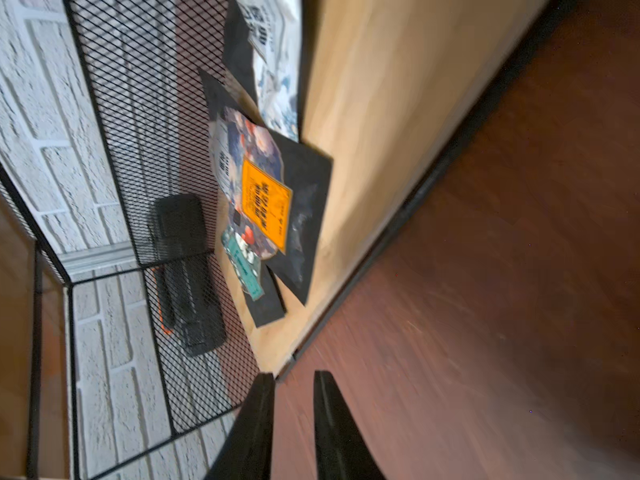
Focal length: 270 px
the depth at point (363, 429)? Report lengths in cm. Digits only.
7
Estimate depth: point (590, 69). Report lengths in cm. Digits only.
6
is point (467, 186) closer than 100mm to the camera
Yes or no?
yes
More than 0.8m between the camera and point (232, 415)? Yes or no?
no
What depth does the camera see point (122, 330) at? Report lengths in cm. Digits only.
55
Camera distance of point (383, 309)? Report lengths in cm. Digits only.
12
